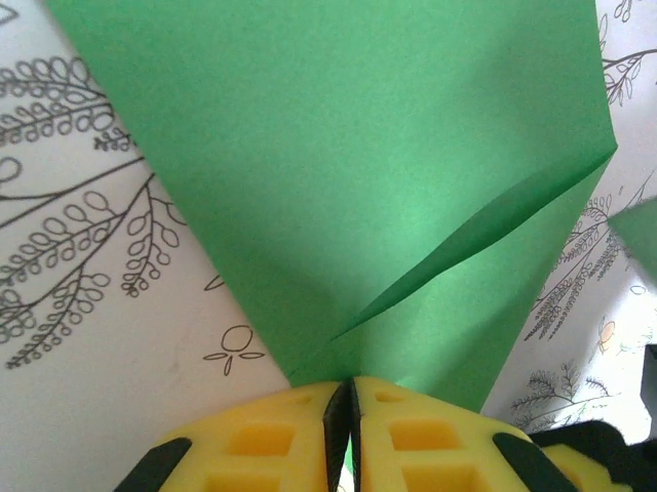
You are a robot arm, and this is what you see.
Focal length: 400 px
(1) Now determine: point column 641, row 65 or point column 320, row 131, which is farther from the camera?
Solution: point column 641, row 65
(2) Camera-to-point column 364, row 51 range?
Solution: about 7.0 cm
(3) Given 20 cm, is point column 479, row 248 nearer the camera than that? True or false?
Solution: true
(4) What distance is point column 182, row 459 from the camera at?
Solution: about 5.8 cm
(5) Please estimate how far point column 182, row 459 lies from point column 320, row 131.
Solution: about 5.7 cm
